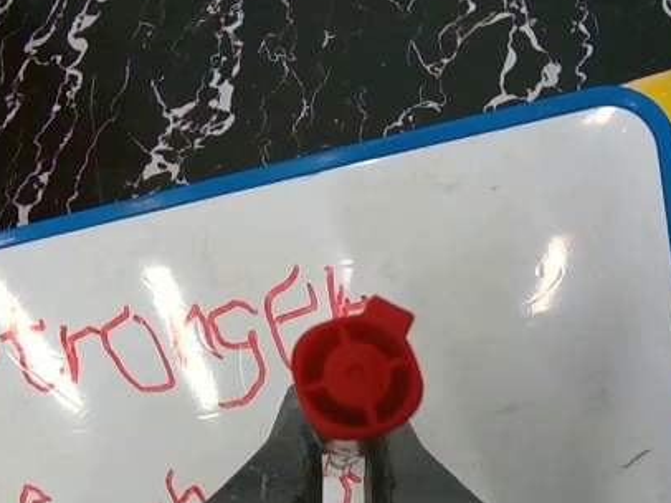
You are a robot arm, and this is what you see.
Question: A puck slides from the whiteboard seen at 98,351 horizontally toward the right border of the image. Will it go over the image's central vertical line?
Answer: yes

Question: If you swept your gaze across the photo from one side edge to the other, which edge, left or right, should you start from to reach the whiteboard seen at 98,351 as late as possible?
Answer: right

